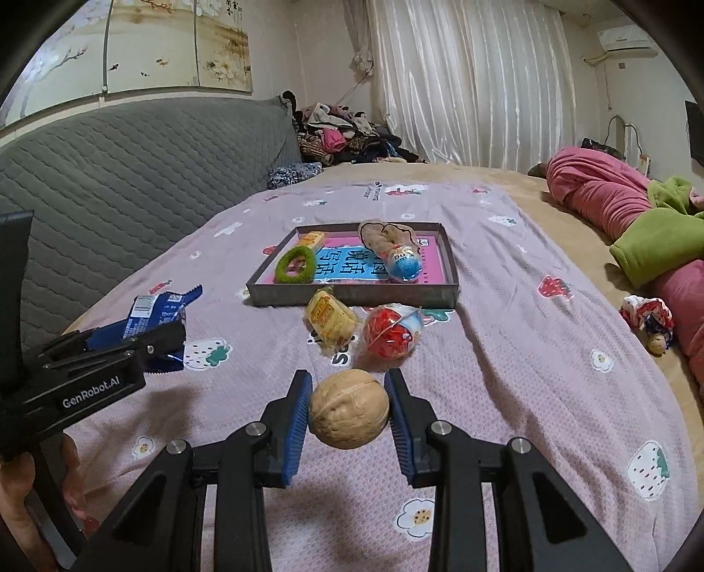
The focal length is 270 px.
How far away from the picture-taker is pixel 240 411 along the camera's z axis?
0.745 ft

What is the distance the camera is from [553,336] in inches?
9.86

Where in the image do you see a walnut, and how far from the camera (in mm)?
(350, 407), 95 mm

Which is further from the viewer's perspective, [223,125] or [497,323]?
[223,125]

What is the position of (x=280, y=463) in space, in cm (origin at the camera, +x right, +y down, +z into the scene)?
(-2.0, 4.5, 6.7)

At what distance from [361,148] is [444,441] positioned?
2036mm

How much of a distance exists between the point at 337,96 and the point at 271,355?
9.250 ft

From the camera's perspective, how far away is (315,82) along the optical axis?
203.9 cm

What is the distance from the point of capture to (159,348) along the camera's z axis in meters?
0.140

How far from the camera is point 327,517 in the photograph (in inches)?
5.68

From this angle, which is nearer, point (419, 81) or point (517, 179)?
point (517, 179)

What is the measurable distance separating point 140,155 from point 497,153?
2.798 metres

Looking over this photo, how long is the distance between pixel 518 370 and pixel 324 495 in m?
0.209

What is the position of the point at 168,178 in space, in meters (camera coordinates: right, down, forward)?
(-0.619, -0.441, 0.691)

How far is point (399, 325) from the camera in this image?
24.1 centimetres

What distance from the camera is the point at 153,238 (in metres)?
0.658

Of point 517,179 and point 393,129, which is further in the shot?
point 393,129

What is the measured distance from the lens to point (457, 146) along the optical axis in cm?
207.8
